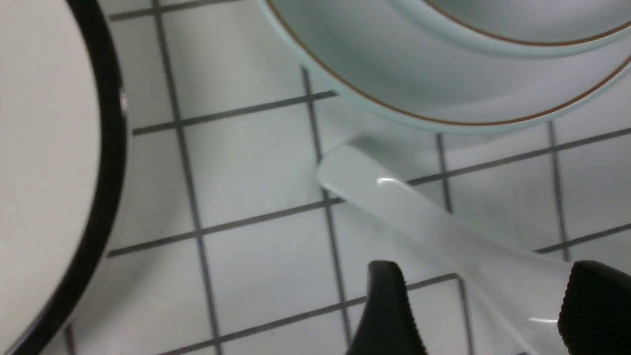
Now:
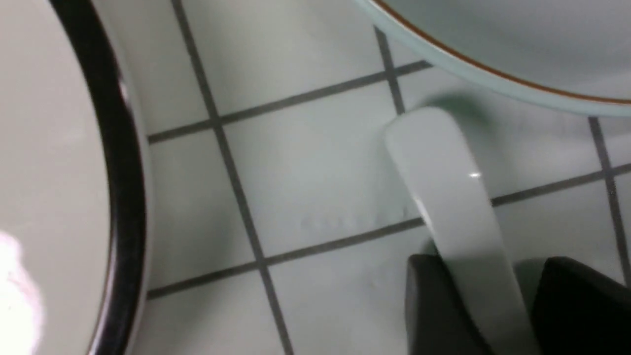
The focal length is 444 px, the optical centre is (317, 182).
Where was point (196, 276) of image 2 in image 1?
[145, 246]
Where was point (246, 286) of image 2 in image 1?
[183, 250]
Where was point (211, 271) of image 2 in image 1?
[157, 243]
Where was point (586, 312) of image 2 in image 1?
on the gripper
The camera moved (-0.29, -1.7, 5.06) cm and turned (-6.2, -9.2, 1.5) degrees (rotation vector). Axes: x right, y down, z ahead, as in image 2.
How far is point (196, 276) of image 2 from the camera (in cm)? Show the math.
In image 1: (145, 246)
Lens distortion: small
Corrected for the turn = (145, 246) rotated by (6.2, 9.2, -1.5) degrees = (225, 199)
Disparity in y = 199 − 276 = -77 px
Pixels from centre = 199 − 182 = 17 px
Depth = (focal length × move down − pixels from centre × move ahead) ÷ disparity = (444 × (-1.7) − 17 × 5.06) ÷ (-77) = (-754.8 − 86.02) ÷ (-77) = -840.82 ÷ (-77) = 10.9 cm
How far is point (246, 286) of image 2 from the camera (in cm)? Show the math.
In image 1: (183, 250)
Lens distortion: small
Corrected for the turn = (183, 250) rotated by (6.2, 9.2, -1.5) degrees = (260, 202)
Disparity in y = 202 − 286 = -84 px
Pixels from centre = 202 − 182 = 20 px
Depth = (focal length × move down − pixels from centre × move ahead) ÷ disparity = (444 × (-1.7) − 20 × 5.06) ÷ (-84) = (-754.8 − 101.2) ÷ (-84) = -856 ÷ (-84) = 10.2 cm
